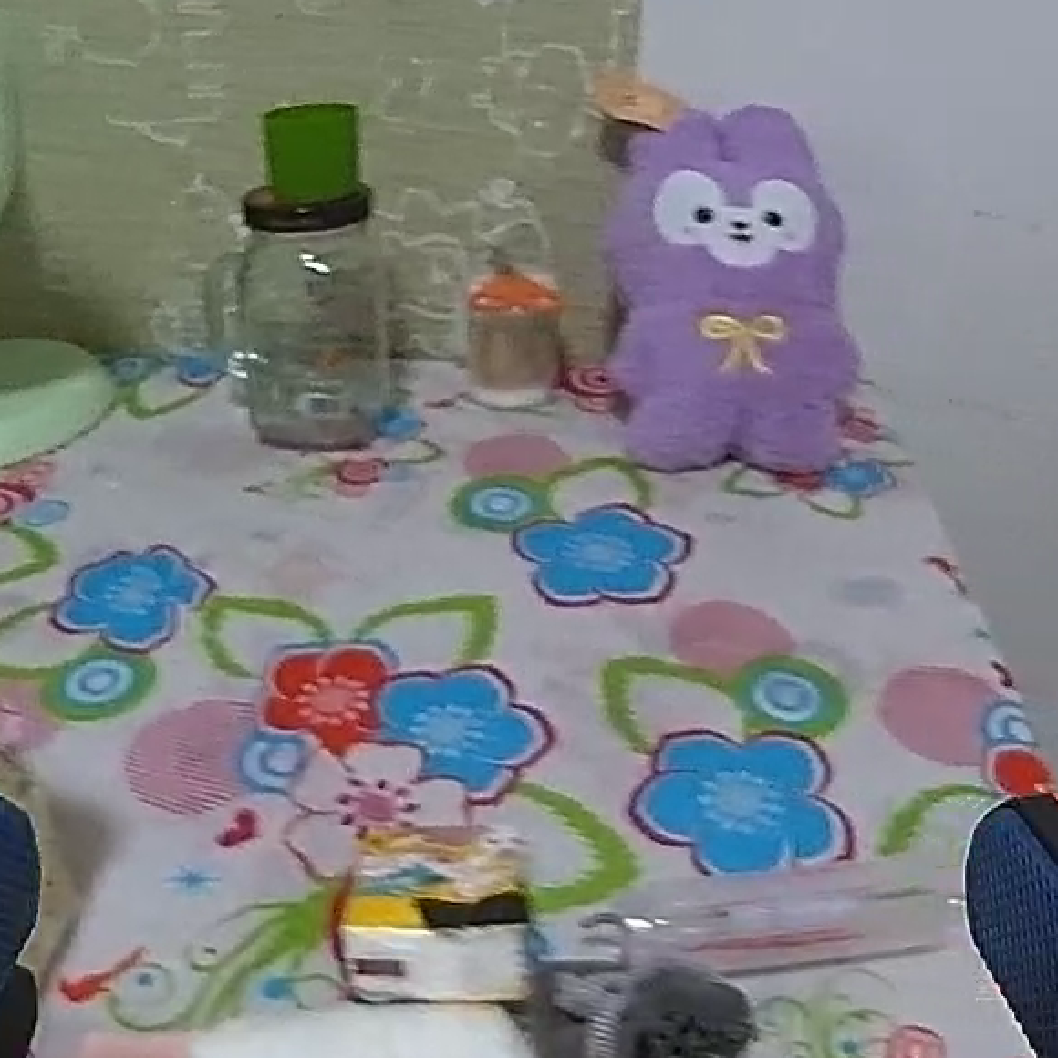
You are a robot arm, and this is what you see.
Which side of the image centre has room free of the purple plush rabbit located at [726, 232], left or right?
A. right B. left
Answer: B
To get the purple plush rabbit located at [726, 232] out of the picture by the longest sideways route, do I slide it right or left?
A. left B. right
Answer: A
